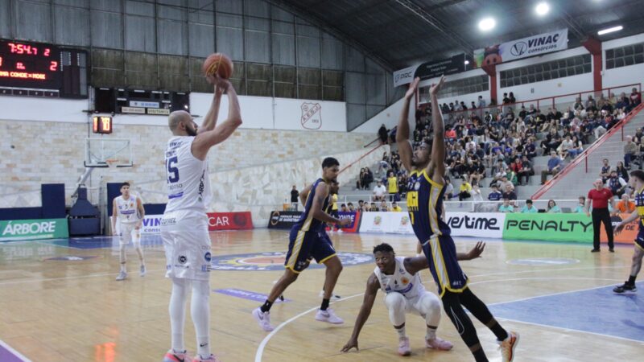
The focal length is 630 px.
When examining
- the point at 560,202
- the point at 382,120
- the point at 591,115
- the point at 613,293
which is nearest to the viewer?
the point at 613,293

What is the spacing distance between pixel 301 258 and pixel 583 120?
23.4 meters

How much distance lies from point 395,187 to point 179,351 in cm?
2509

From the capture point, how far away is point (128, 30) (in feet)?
110

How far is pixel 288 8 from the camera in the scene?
38.3 m

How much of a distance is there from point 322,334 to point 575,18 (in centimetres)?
2705

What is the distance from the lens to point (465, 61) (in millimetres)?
35469

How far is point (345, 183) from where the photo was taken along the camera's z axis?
3784cm

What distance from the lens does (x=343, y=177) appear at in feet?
125

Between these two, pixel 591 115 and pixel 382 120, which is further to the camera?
pixel 382 120

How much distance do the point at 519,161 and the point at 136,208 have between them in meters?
18.1

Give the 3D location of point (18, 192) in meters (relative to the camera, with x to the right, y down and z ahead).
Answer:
(-14.08, 0.54, 29.08)

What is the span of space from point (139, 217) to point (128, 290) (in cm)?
281

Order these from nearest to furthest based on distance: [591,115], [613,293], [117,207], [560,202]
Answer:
[613,293]
[117,207]
[560,202]
[591,115]

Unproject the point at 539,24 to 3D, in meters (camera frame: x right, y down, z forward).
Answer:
(10.86, -7.81, 31.30)

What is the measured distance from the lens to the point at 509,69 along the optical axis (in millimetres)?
34750

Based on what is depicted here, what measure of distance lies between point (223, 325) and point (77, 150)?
2586 cm

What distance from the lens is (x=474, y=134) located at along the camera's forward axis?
3212 cm

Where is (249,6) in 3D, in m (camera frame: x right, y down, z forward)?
(-4.28, -10.35, 37.25)

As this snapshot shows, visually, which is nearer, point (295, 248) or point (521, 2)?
point (295, 248)

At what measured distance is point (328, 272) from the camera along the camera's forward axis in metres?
8.48

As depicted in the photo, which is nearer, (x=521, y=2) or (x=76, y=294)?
(x=76, y=294)

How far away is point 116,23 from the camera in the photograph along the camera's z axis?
109 ft
